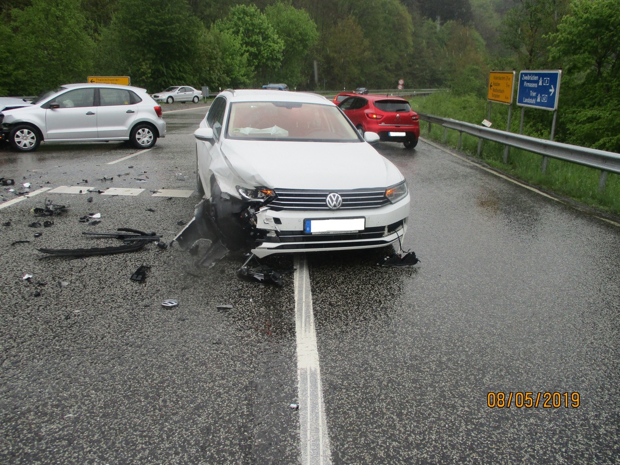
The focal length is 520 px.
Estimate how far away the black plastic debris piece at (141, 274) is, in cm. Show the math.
Edges: (143, 265), (136, 281)
Physical size ≈ 16.6 cm
Size in the image = √((143 − 136)² + (281 − 265)²) = 17 px
Distance = focal length × physical size / size in the image = 520 × 16.6 / 17 = 507.8 cm
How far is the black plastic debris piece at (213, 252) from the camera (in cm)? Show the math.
Edges: (197, 267), (222, 244)
Physical size ≈ 35.3 cm
Size in the image = √((222 − 197)² + (267 − 244)²) = 34 px
Distance = focal length × physical size / size in the image = 520 × 35.3 / 34 = 539.9 cm
